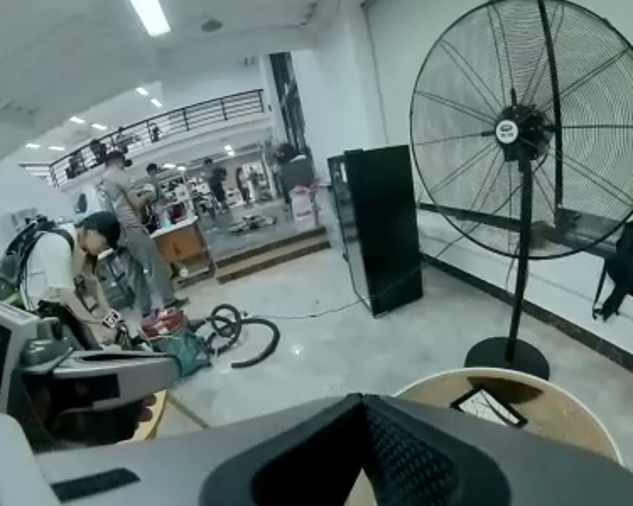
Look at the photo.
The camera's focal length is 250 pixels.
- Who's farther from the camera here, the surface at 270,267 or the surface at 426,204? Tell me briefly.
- The surface at 270,267 is further.
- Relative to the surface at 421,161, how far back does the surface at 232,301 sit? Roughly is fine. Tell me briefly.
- I'd say 1.8 meters.
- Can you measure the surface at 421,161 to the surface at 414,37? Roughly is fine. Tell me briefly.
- Looks like 1.8 meters.
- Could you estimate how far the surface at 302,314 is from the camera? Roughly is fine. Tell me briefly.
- It's roughly 2.1 meters from the lens.
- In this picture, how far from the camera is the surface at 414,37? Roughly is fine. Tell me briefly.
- Depth: 1.8 meters.
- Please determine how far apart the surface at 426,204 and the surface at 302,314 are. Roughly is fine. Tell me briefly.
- 1.6 meters
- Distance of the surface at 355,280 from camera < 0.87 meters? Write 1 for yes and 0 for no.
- 0
